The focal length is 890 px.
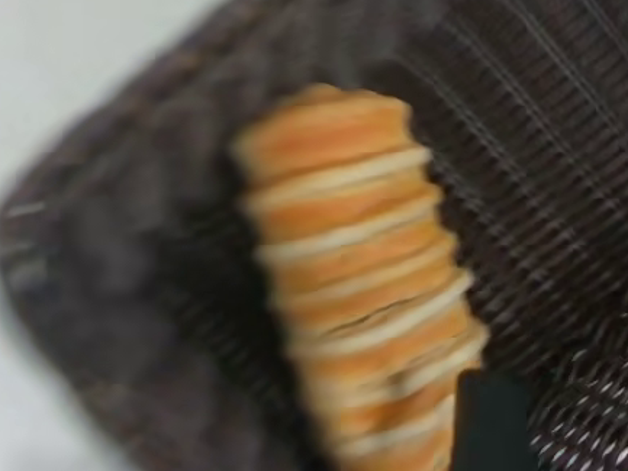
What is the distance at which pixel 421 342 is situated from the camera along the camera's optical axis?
275 mm

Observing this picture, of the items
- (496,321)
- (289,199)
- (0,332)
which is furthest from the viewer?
(496,321)

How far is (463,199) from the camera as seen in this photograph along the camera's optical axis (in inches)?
13.54

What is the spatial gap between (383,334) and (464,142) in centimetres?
10.7

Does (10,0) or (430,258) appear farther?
(10,0)

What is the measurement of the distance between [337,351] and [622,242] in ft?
0.48

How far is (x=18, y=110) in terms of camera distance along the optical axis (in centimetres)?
32.3

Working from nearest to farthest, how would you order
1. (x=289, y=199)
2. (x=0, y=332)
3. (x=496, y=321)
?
(x=289, y=199), (x=0, y=332), (x=496, y=321)

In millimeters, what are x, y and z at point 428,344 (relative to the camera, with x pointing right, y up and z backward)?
(36, -34, -276)

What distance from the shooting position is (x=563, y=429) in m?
0.31

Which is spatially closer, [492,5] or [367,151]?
[367,151]

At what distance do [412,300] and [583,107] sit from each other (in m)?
0.14

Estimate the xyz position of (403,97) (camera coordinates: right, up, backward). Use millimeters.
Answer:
(35, 53, -342)

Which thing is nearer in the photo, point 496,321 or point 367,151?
point 367,151

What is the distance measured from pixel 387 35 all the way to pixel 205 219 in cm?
9.5

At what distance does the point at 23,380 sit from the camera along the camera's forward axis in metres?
0.32

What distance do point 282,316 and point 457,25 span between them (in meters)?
0.14

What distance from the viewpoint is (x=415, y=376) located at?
0.907ft

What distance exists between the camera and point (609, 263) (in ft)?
1.16

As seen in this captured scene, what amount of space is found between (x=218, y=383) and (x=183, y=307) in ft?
0.10

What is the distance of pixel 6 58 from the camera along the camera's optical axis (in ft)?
1.06

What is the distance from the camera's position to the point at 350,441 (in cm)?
27.8

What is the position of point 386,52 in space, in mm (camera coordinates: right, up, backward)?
(27, 69, -335)
